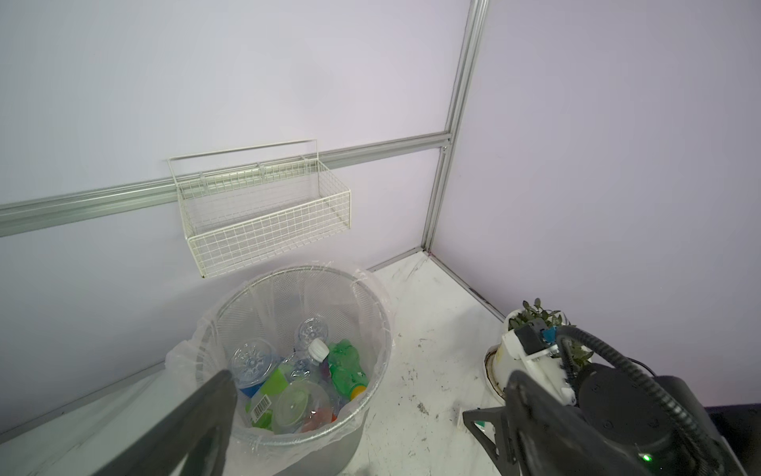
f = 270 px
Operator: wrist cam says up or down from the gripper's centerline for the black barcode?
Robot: Down.
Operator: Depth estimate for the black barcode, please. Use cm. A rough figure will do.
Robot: Around 40 centimetres.
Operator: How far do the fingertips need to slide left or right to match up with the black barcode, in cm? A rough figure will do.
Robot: Left: 16 centimetres.
